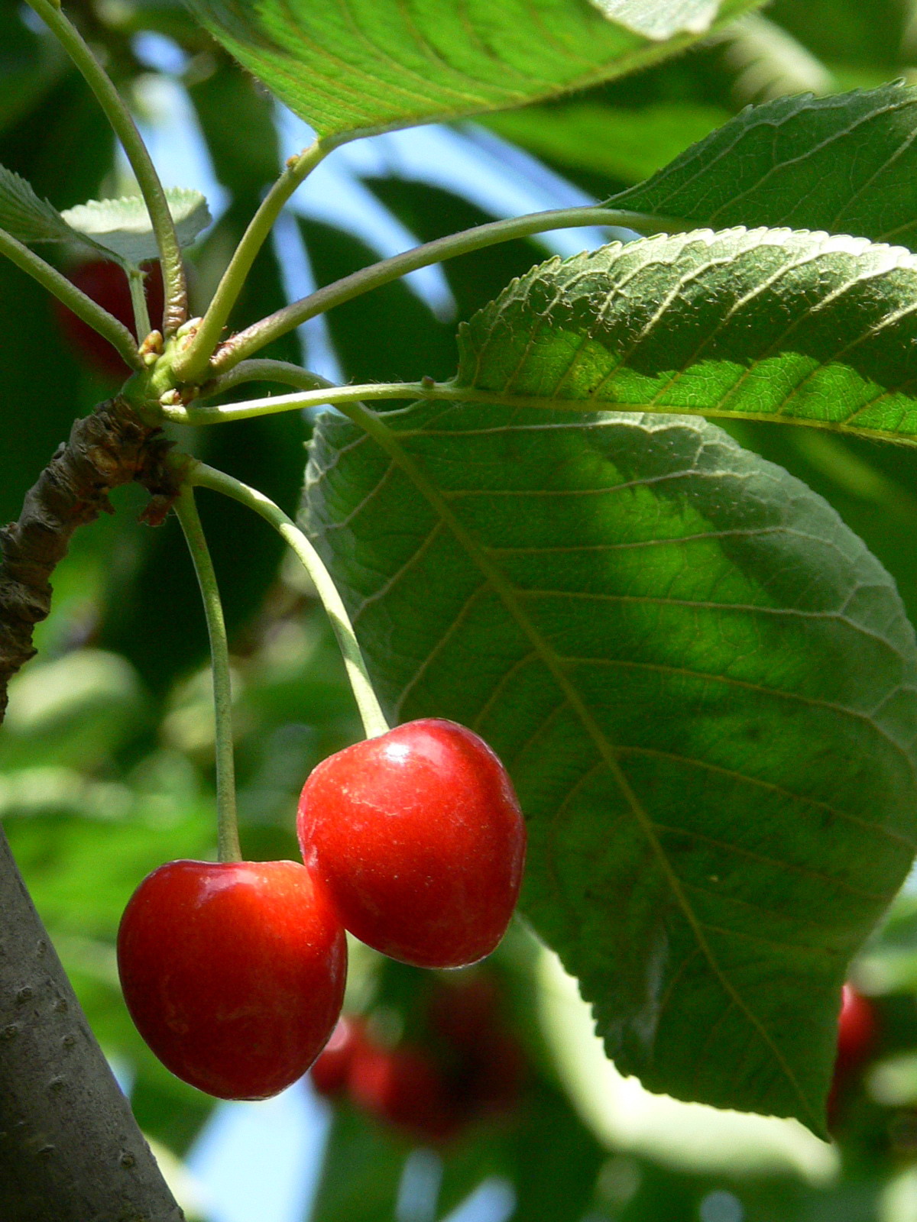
Which sits in front relative to the camera, the leaf midrib at <582, 712> or the red cherry at <417, 841>? the red cherry
Which is the more distant of the blurred red cherry at <115, 303> and the surface at <158, 955>? the blurred red cherry at <115, 303>
does the cherry stem at <219, 676> sit further than 29cm away from the lens no
How much farther away does the surface at <440, 356> sit than the surface at <470, 533>? (Unit: cm) around 15.6cm
I'd like to know the distance between the blurred red cherry at <115, 303> and the leaf petiole at <426, 260>. (Unit: cm) around 14.6cm
Depth of the leaf petiole at <426, 260> from the viewer? (Unit: cm) around 19.5cm
From where this photo was taken, how far away is the surface at <689, 379>? (Unit: cm) around 18.7cm
